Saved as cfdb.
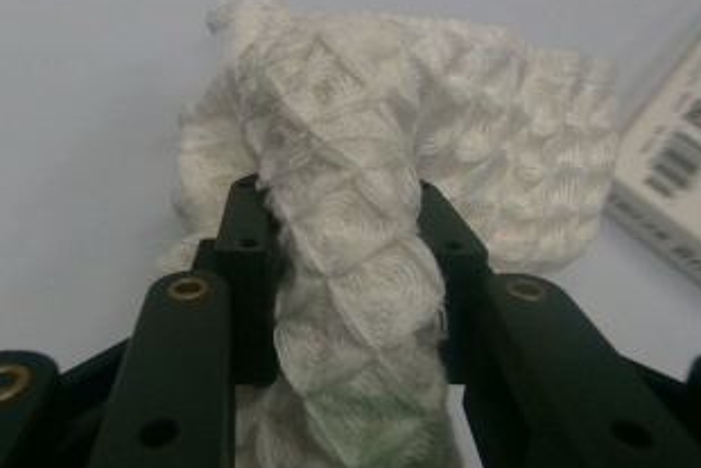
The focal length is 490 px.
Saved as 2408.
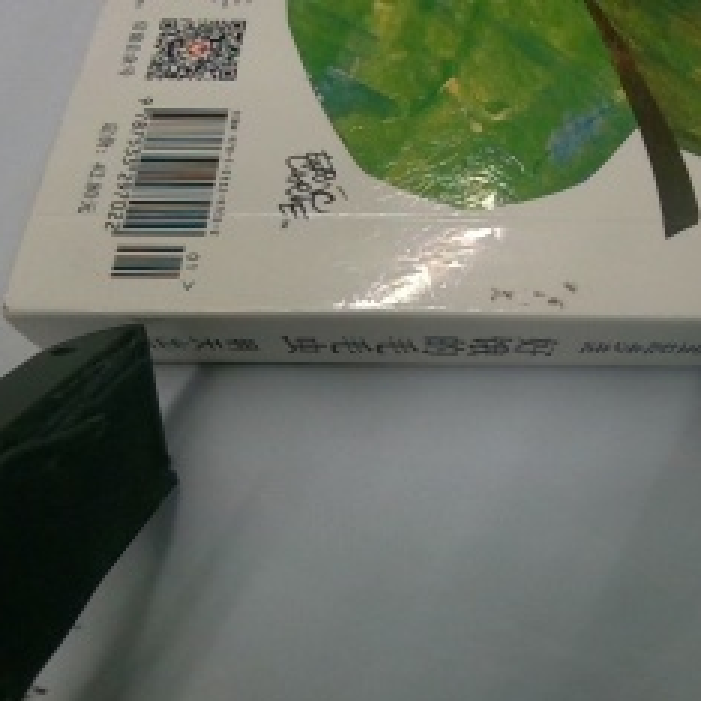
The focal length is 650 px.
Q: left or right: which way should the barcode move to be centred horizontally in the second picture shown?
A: Right
